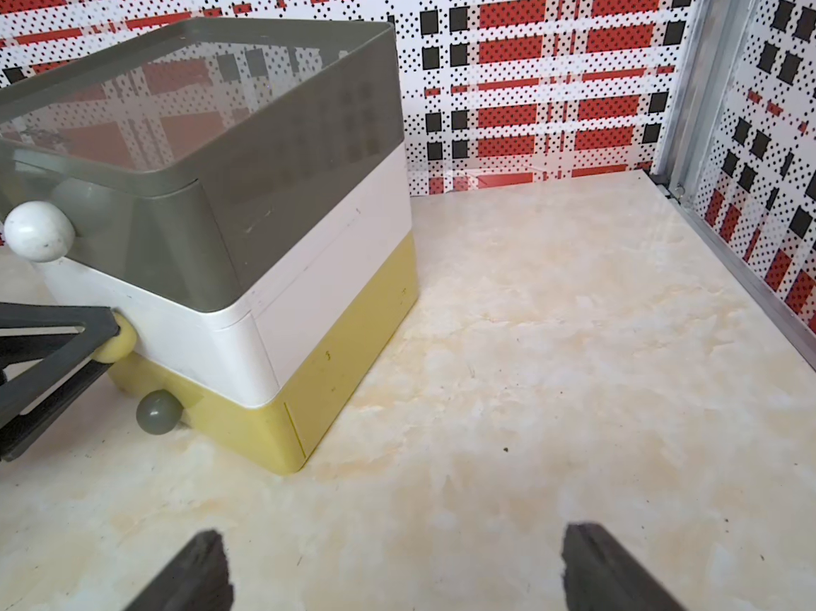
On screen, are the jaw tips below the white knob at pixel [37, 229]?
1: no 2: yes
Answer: 2
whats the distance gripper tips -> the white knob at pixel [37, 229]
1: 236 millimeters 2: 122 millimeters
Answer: 1
